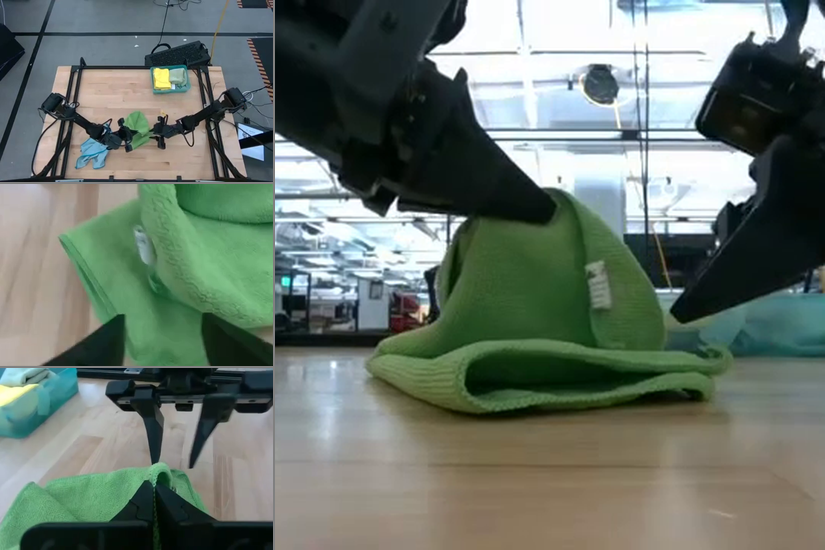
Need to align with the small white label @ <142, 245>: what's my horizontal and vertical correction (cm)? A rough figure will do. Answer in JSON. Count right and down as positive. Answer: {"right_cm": -1, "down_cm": -3}
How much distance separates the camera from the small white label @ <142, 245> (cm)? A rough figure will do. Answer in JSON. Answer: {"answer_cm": 13}
